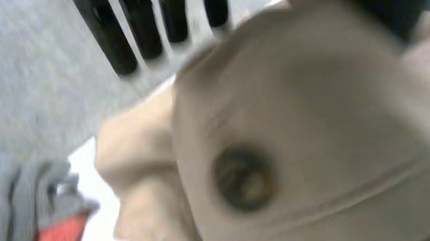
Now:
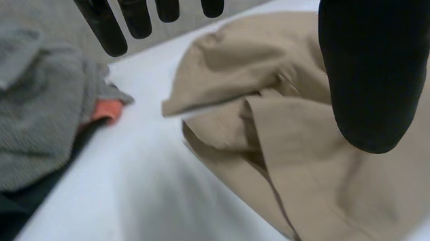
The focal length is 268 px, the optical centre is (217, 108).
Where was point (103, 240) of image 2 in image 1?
out of view
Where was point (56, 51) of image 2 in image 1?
out of view
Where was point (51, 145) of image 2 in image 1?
out of view
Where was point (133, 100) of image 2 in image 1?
[97, 205]
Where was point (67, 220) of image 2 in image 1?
out of view
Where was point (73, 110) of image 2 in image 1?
out of view
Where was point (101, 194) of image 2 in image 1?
out of view
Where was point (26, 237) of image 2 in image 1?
out of view
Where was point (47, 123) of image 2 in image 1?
out of view
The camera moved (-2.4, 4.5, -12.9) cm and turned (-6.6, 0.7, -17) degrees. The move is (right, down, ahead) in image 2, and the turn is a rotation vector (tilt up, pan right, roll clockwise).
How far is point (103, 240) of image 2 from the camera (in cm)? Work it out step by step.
In image 1: out of view, so can't triangulate
Depth by eye ≈ 23.1 cm
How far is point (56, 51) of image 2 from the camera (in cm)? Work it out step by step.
In image 1: out of view, so can't triangulate
Depth by eye ≈ 37.4 cm
